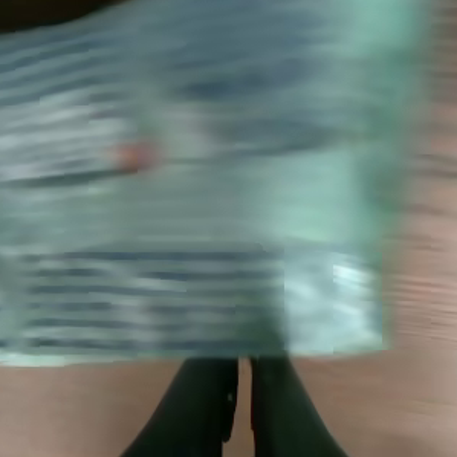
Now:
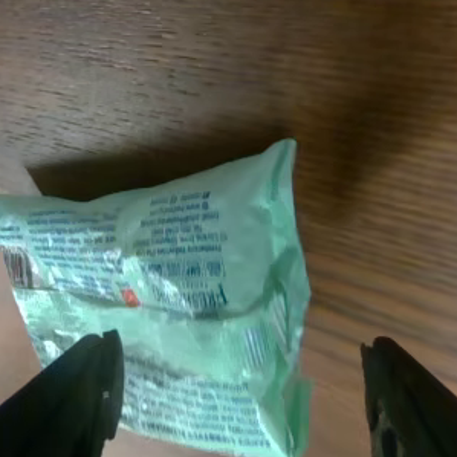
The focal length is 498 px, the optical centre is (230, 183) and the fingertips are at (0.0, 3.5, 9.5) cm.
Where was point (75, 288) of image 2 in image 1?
[14, 170]
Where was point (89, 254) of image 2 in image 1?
[46, 101]
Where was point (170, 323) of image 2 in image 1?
[229, 175]
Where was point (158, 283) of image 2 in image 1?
[203, 114]
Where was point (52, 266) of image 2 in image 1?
out of view
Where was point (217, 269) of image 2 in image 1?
[319, 72]
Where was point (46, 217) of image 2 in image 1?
out of view
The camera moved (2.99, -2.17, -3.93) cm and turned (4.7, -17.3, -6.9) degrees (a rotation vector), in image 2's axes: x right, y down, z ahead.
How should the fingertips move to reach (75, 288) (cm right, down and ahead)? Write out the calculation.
Match in image 1: (14, 170)
Lens distortion: small
Corrected for the turn = (14, 170) rotated by (-4.7, 17.3, 6.9) degrees = (177, 195)
Shift in x = 177 − 75 = 102 px
Pixels from centre = 177 − 230 = -53 px
Depth = (focal length × move right − pixels from centre × move ahead) ÷ shift = (498 × 2.99 − (-53) × (-3.93)) ÷ 102 = (1489.02 − 208.29) ÷ 102 = 1280.73 ÷ 102 = 12.6 cm
Right of the camera = (x − centre x) × depth ÷ focal length = (75 − 230) × 12.6 ÷ 498 = -3.9 cm
Down from the camera = (y − centre y) × depth ÷ focal length = (288 − 183) × 12.6 ÷ 498 = 2.7 cm
Offset = (right, down, depth) − fingertips = (-3.9, 2.7, 12.6) − (0.0, 3.5, 9.5) = (-3.9, -0.8, 3.1) cm
Between the fingers? no
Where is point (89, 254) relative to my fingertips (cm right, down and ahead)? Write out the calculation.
Match in image 1: (46, 101)
Lens distortion: small
Corrected for the turn = (46, 101) rotated by (-4.7, 17.3, 6.9) degrees = (213, 135)
Shift in x = 213 − 89 = 124 px
Pixels from centre = 213 − 230 = -17 px
Depth = (focal length × move right − pixels from centre × move ahead) ÷ shift = (498 × 2.99 − (-17) × (-3.93)) ÷ 124 = (1489.02 − 66.81) ÷ 124 = 1422.21 ÷ 124 = 11.5 cm
Right of the camera = (x − centre x) × depth ÷ focal length = (89 − 230) × 11.5 ÷ 498 = -3.3 cm
Down from the camera = (y − centre y) × depth ÷ focal length = (254 − 183) × 11.5 ÷ 498 = 1.6 cm
Offset = (right, down, depth) − fingertips = (-3.3, 1.6, 11.5) − (0.0, 3.5, 9.5) = (-3.3, -1.9, 2.0) cm
Between the fingers? no
